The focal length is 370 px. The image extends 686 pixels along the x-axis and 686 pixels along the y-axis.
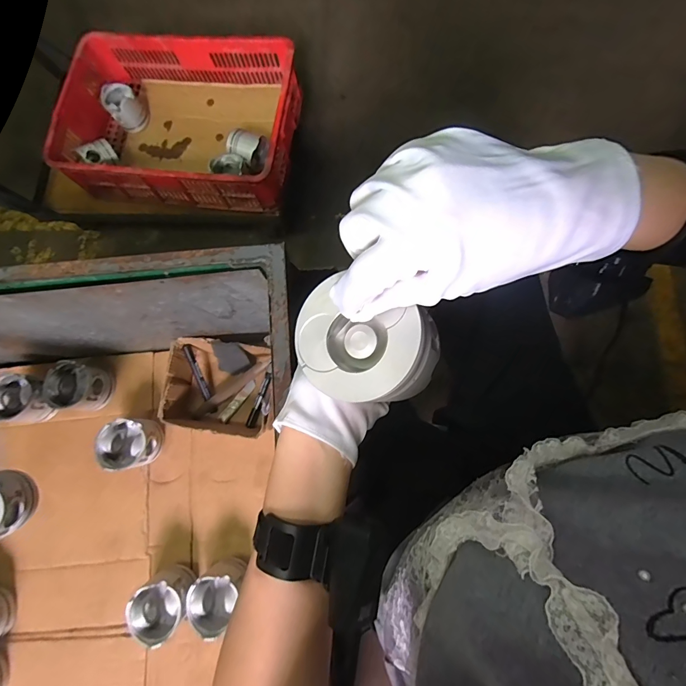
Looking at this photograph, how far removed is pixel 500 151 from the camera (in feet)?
0.600

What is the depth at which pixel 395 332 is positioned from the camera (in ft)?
0.787

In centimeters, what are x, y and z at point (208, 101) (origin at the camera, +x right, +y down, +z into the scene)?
(-38.9, -69.7, 105.7)

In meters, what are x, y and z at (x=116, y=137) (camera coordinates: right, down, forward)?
(-0.659, -0.599, 1.065)

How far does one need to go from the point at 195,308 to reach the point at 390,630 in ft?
1.538

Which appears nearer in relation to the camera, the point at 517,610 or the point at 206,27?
the point at 517,610

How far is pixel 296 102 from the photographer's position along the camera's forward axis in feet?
3.388

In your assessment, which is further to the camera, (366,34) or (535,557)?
(366,34)

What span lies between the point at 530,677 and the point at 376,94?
156.9cm

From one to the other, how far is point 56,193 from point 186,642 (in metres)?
1.123

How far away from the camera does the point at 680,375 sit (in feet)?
3.251

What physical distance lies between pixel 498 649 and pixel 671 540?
94 mm

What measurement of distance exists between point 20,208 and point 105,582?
3.062 feet

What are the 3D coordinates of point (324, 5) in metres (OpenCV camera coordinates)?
(-0.066, -1.194, 1.298)

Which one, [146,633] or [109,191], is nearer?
[146,633]

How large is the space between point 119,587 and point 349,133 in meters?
1.499

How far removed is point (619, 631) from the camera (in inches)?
5.20

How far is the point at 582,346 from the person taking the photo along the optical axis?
1020 mm

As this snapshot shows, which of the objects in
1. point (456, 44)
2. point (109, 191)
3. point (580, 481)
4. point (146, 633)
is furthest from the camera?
point (456, 44)

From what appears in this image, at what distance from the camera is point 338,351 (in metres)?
0.272

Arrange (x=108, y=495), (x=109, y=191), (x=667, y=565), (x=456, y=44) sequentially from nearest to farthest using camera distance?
(x=667, y=565)
(x=108, y=495)
(x=109, y=191)
(x=456, y=44)

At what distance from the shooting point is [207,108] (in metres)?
1.059

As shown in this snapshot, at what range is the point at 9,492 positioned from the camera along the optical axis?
1.626 feet
